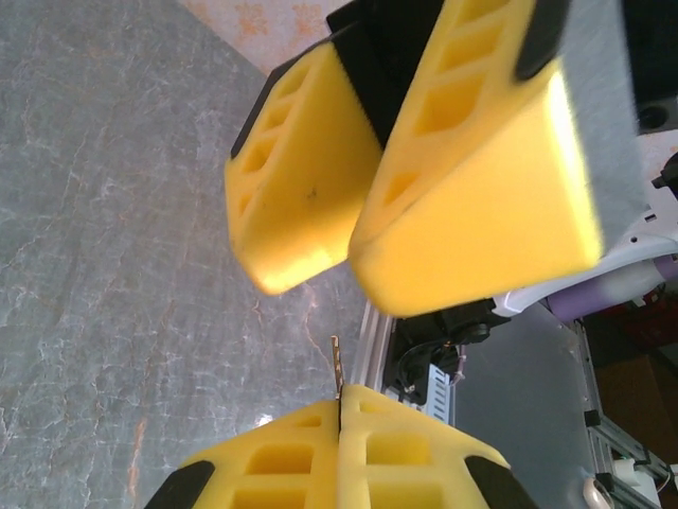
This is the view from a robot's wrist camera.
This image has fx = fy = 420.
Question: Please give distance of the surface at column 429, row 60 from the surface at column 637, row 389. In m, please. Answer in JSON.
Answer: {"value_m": 3.135}

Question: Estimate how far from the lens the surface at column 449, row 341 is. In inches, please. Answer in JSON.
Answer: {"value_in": 20.6}

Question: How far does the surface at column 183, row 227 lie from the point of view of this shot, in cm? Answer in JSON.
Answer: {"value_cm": 44.3}

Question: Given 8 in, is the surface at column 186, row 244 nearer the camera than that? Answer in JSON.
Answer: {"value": false}

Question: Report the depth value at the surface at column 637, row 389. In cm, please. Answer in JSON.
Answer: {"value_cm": 248.7}

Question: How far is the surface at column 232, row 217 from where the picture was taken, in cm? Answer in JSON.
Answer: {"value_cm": 9.2}

